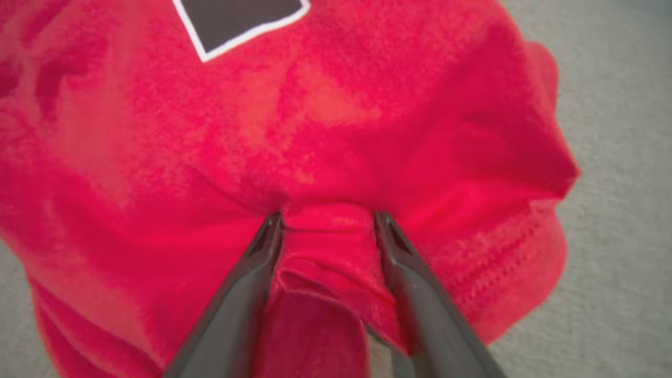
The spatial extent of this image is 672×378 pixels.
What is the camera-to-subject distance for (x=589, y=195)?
0.102 m

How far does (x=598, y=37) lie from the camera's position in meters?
0.154

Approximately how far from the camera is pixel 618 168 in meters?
0.108

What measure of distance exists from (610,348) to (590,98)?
0.391 ft

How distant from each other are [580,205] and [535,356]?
63 mm

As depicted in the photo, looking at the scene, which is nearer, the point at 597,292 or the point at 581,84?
the point at 597,292

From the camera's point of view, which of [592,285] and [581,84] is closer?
[592,285]

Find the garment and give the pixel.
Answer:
(315, 115)

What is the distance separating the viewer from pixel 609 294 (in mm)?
87

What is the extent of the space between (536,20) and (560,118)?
0.290ft

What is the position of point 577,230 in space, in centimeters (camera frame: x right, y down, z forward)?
(9.3, 1.1, 9.6)

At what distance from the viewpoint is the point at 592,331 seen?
82mm

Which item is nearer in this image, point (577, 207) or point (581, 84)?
point (577, 207)

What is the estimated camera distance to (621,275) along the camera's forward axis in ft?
0.293

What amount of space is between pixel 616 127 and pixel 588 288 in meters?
0.087

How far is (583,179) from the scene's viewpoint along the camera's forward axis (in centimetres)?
10.5

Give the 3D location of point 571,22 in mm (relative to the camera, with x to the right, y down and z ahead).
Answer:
(157, -119, 160)

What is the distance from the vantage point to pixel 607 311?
0.278 ft
